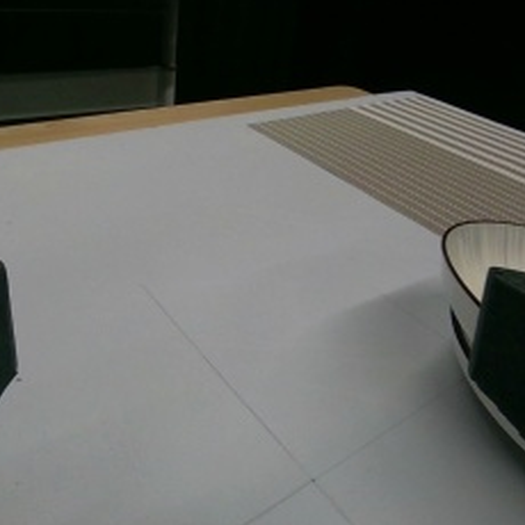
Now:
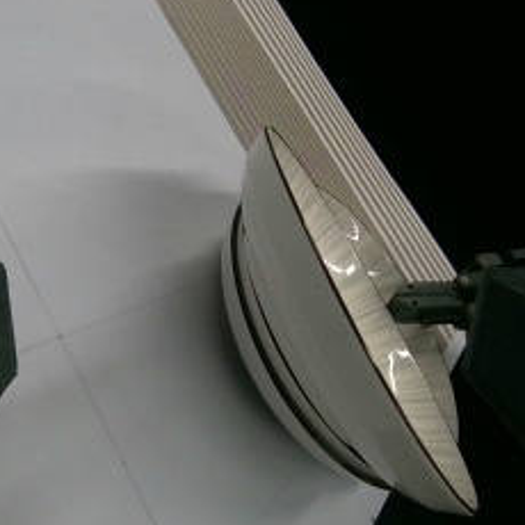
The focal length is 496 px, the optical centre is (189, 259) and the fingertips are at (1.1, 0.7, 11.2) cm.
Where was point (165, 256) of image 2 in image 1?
[399, 373]
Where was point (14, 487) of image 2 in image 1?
out of view
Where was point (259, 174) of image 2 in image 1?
[441, 266]
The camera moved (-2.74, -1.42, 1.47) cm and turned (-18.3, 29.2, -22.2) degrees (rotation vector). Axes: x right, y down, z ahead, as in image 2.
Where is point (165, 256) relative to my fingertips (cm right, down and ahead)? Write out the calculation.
Match in image 1: (399, 373)
Lens distortion: small
Without the rotation = (399, 373) rotated by (18.3, -29.2, 22.2) degrees = (113, 228)
Parallax in x = 113 − 165 = -52 px
Pixels from centre = 113 − 189 = -76 px
Depth = (focal length × move right − pixels from centre × move ahead) / parallax = (496 × (-2.74) − (-76) × 1.47) / (-52) = (-1359.04 − (-111.72)) / (-52) = -1247.32 / (-52) = 24.0 cm
Right of the camera = (x − centre x) × depth / focal length = (165 − 189) × 24.0 / 496 = -1.2 cm
Down from the camera = (y − centre y) × depth / focal length = (256 − 259) × 24.0 / 496 = -0.1 cm
From the fingertips = (right, down, depth) − fingertips = (-1.2, -0.1, 24.0) − (1.1, 0.7, 11.2) = (-2.3, -0.8, 12.8) cm
Between the fingers? no
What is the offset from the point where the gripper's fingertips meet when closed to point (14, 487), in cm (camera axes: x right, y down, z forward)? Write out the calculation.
Match in image 1: out of view, so can't triangulate
Depth ≈ 14.7 cm
Right of the camera = (x − centre x) × depth / focal length = (14 − 189) × 14.7 / 496 = -5.2 cm
Down from the camera = (y − centre y) × depth / focal length = (487 − 259) × 14.7 / 496 = 6.8 cm
From the fingertips = (right, down, depth) − fingertips = (-5.2, 6.8, 14.7) − (1.1, 0.7, 11.2) = (-6.3, 6.1, 3.5) cm
Between the fingers? no
